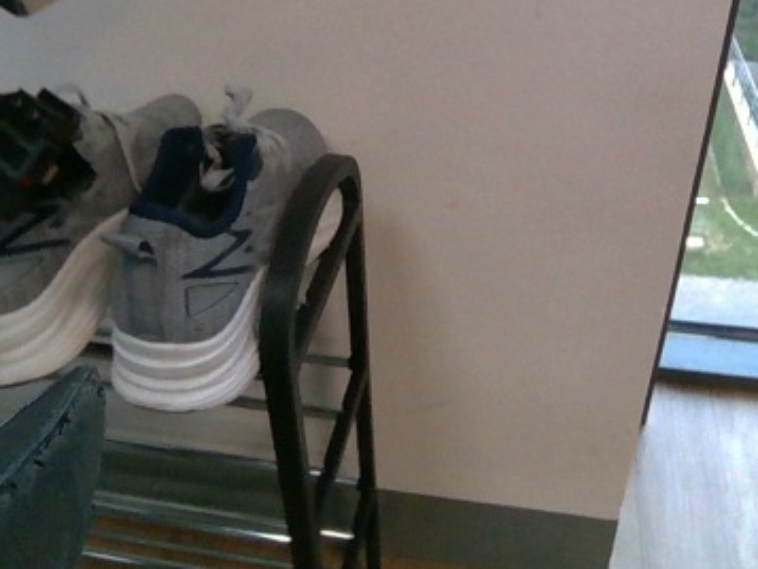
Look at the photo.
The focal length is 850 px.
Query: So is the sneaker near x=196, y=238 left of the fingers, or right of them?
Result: From what I can see, left.
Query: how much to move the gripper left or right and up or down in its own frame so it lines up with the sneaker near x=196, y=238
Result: It's 103 mm to the left and 151 mm down.
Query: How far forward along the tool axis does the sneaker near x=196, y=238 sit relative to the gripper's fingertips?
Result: Approx. 276 mm.
